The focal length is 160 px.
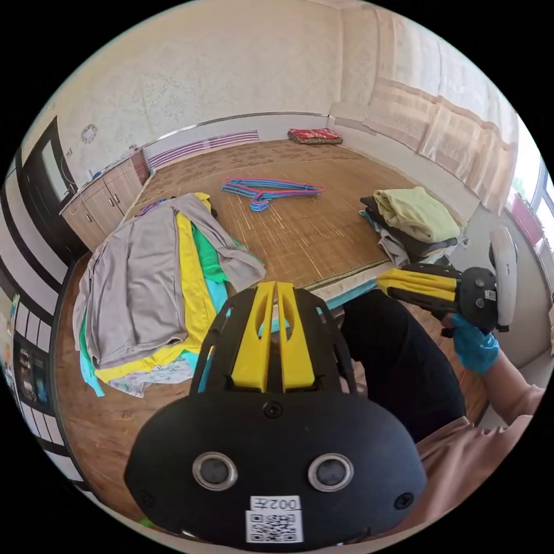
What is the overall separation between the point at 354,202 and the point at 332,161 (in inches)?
26.32

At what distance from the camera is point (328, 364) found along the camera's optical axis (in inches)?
2.59

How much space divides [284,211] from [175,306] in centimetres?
49.3

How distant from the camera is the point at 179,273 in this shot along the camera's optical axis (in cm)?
37.1

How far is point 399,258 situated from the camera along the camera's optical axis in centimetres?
43.5

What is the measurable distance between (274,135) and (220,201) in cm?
161.2

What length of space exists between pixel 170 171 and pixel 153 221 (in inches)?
46.01

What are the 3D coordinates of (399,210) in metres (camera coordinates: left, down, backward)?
(-0.360, -0.213, -0.383)

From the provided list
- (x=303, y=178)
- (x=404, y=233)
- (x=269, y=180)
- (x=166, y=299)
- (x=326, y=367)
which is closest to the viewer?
(x=326, y=367)

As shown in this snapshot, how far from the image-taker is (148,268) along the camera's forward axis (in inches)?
14.93

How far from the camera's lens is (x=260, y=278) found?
37.7 cm

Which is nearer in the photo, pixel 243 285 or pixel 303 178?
pixel 243 285

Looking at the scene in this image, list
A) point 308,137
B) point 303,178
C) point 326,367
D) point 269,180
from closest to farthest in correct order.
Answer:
point 326,367
point 269,180
point 303,178
point 308,137

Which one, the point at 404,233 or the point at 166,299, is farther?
the point at 404,233

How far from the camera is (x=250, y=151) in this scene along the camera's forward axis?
1221mm

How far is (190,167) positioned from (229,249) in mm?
1291

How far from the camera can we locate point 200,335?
29.3 centimetres

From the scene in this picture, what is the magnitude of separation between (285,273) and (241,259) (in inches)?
4.65

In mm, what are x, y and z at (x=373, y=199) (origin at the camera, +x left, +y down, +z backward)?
(-342, -295, -491)

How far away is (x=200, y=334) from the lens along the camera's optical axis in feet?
0.96

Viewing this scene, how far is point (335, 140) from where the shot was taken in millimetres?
1401

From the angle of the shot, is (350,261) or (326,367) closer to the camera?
(326,367)

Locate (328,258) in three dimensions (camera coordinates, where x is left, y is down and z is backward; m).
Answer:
(-0.139, -0.065, -0.450)
